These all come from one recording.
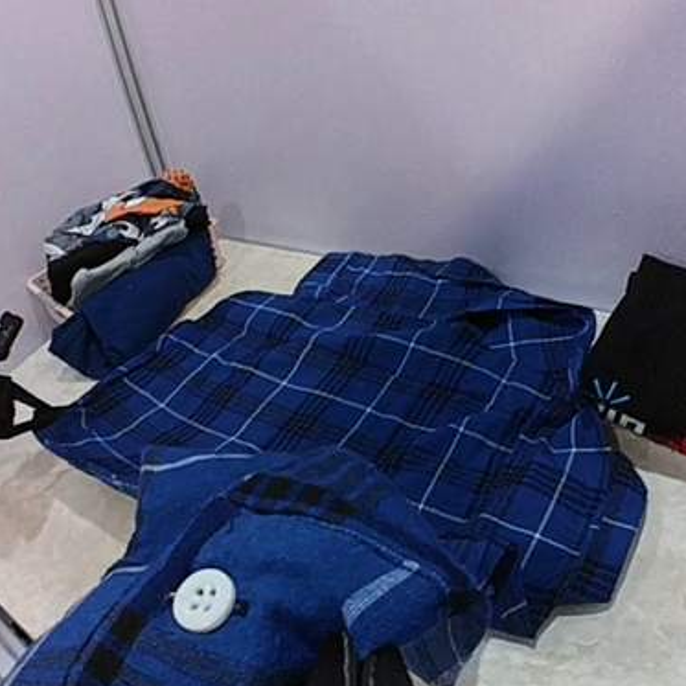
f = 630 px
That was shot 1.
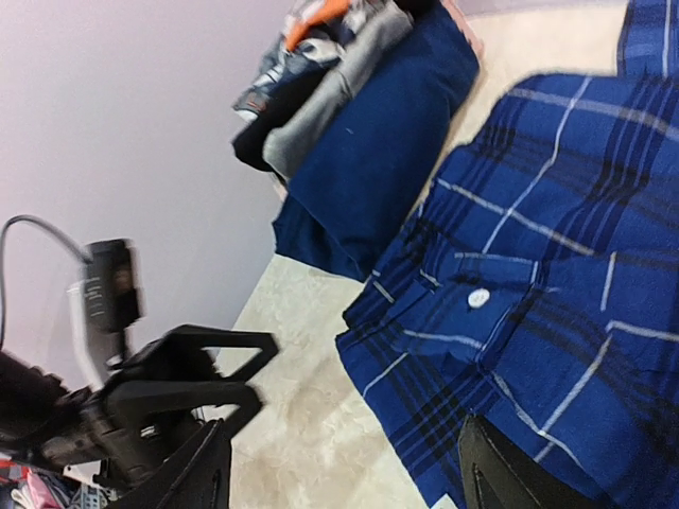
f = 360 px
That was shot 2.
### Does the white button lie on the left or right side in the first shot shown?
left

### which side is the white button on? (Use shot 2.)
right

